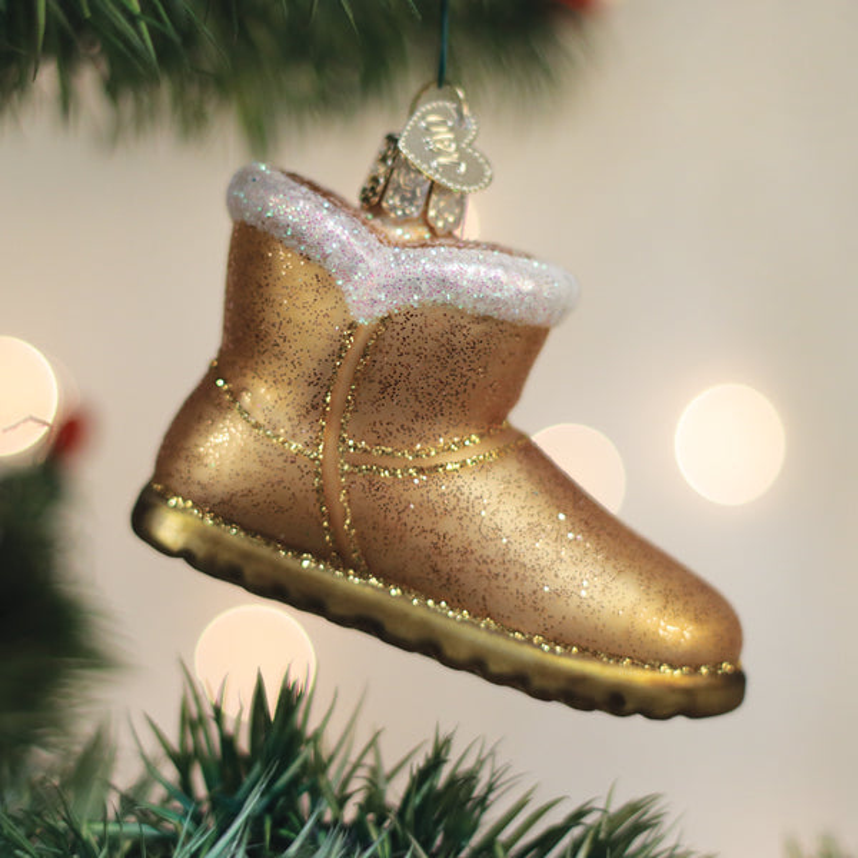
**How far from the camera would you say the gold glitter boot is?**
About 0.171 m.

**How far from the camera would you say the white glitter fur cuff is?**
About 0.164 m.

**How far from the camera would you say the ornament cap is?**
About 0.165 m.

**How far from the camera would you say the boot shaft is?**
About 0.165 m.

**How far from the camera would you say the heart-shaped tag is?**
About 0.167 m.

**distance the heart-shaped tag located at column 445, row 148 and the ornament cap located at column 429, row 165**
About 0.004 m.

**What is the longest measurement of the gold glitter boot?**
About 0.086 m.

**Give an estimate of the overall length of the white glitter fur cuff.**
About 0.046 m.

